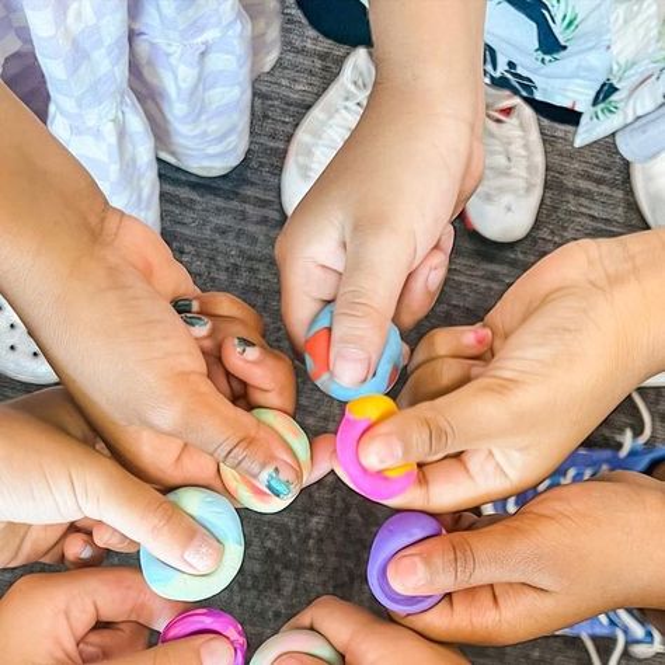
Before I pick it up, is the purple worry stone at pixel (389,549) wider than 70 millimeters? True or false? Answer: False.
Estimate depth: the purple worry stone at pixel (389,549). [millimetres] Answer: 538 millimeters.
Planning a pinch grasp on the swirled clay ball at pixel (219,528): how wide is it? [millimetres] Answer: 36 millimeters.
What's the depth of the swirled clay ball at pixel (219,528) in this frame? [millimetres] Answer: 533 millimeters.
